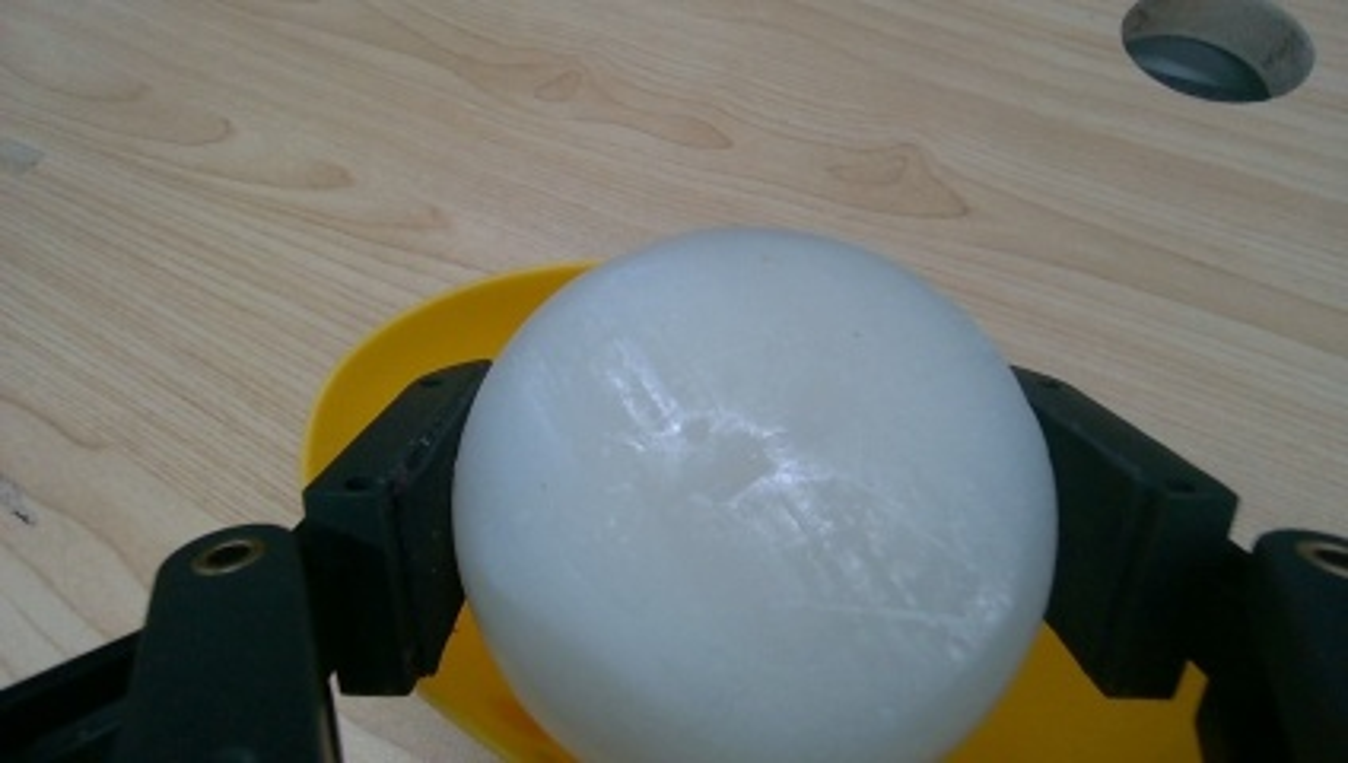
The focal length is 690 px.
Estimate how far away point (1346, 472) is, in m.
0.145
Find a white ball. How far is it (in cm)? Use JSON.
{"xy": [755, 522], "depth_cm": 6.7}
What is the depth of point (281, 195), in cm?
20.4
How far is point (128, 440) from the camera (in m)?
0.170
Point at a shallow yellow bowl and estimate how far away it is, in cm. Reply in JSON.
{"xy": [424, 338], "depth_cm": 11.5}
